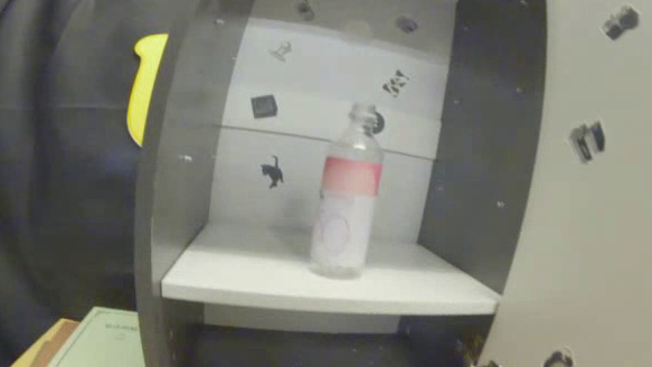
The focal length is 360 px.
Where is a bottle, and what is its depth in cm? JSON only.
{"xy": [352, 157], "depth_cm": 35.9}
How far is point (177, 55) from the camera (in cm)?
21.3
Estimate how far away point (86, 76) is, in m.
0.545
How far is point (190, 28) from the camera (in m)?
0.214
